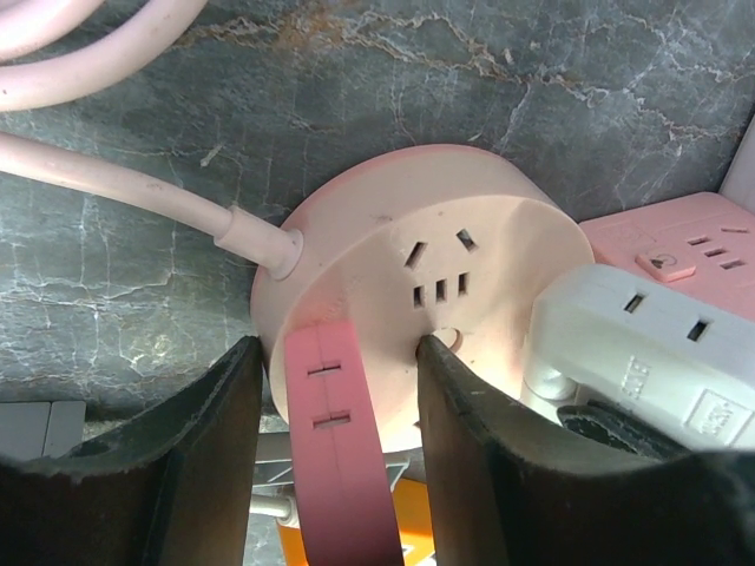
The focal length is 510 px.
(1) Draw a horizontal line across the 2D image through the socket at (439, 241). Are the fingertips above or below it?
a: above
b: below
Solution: b
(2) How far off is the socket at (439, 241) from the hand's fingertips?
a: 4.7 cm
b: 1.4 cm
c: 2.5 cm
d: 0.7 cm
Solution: a
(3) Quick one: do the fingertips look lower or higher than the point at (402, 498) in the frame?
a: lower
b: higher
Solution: b
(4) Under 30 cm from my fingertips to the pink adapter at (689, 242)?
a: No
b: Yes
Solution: b
